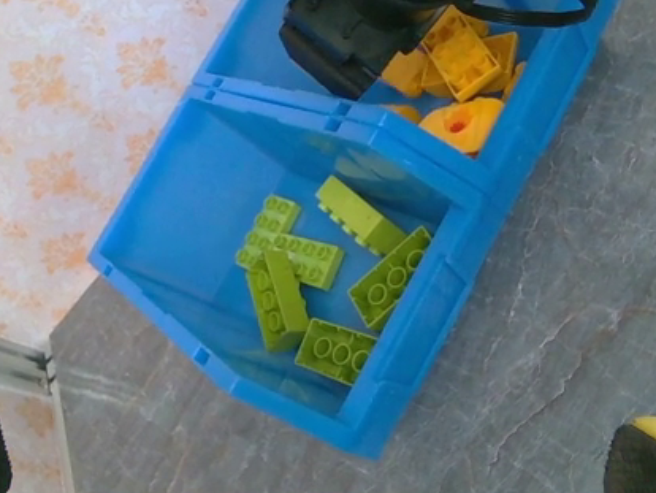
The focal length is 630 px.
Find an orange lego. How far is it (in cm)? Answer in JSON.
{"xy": [468, 65], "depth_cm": 38.5}
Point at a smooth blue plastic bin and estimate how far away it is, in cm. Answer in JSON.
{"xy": [165, 244], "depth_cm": 47.8}
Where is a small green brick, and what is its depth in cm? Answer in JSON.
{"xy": [344, 205], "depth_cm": 41.7}
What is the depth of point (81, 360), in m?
0.613
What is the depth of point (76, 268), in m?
0.672
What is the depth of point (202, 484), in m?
0.441
